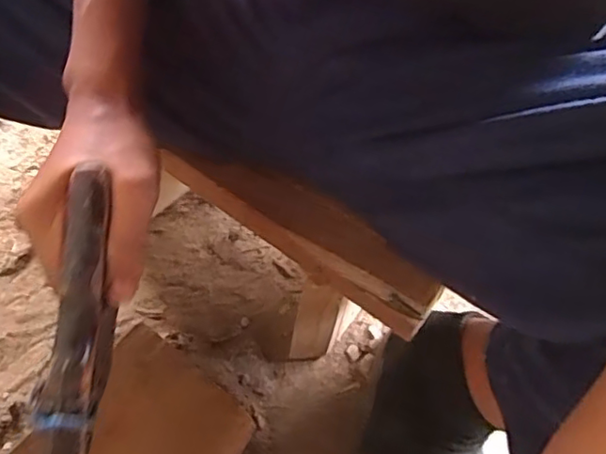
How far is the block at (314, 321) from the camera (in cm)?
45.8
